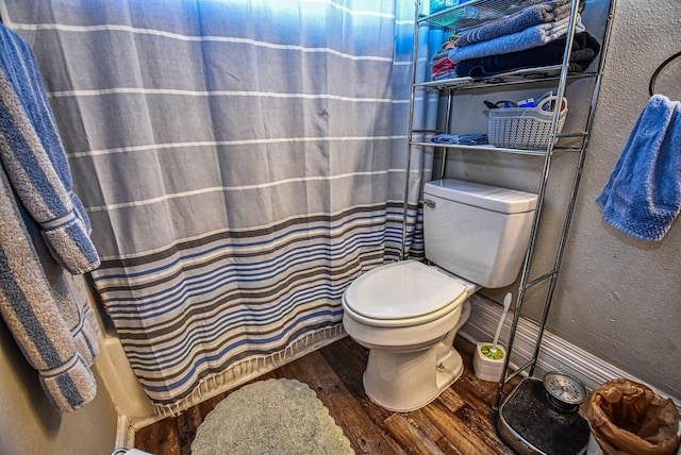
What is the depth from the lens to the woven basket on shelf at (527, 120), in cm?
96.8
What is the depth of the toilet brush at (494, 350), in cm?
132.0
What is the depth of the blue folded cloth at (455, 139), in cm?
117.2
